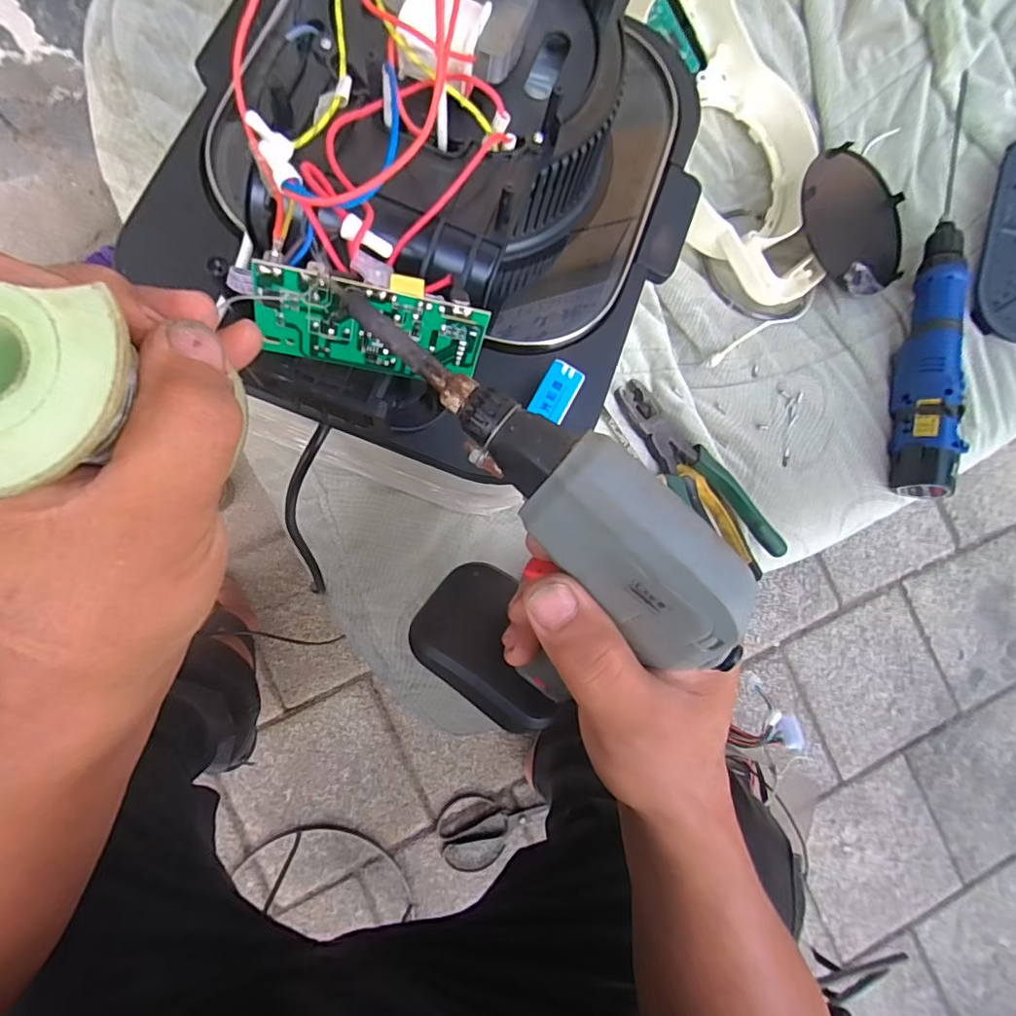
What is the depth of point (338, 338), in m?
0.213
